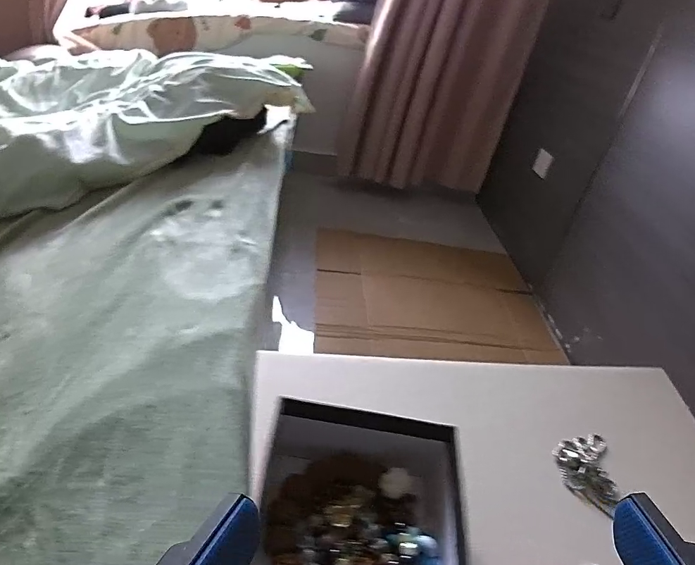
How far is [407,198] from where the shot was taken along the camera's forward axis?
1733mm

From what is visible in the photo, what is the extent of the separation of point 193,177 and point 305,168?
1.198 meters

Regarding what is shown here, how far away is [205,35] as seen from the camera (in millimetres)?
1388

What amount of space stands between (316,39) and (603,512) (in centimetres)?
165.1

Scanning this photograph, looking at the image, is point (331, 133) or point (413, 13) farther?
point (331, 133)

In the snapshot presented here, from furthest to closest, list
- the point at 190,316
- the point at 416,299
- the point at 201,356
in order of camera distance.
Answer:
the point at 416,299 → the point at 190,316 → the point at 201,356

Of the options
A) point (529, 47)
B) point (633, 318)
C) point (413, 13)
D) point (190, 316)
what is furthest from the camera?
point (529, 47)

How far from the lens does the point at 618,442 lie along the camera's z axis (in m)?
0.304

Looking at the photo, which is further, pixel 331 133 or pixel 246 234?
pixel 331 133

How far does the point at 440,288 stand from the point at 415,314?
166 millimetres

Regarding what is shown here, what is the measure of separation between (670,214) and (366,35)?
1211 millimetres

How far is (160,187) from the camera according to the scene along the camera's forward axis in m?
0.553

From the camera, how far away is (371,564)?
0.187 m

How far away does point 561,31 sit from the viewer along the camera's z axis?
1232 millimetres

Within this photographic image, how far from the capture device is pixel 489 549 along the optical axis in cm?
22.3

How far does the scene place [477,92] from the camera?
58.13 inches

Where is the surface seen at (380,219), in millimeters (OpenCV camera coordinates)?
(112, -225, 1536)

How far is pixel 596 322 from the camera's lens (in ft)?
3.185

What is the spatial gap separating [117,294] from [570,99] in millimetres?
1353

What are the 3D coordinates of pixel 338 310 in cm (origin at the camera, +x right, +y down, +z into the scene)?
(-2.3, 7.0, 110.0)

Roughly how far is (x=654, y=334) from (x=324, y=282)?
0.841 m

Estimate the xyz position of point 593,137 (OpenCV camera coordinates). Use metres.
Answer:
(0.667, -0.453, 1.056)

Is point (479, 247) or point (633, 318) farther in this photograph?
point (479, 247)
